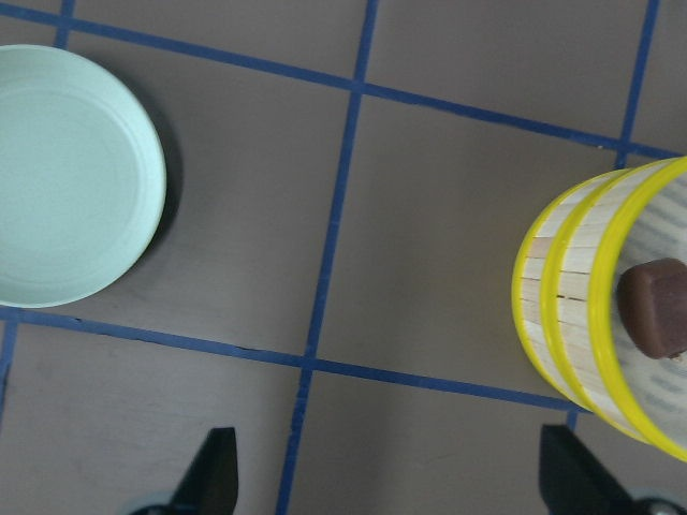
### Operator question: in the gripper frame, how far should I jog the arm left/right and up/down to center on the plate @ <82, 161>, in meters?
It's 0.227m left and 0.111m up in the gripper's frame.

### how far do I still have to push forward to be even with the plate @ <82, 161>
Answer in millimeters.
About 255mm, forward only.

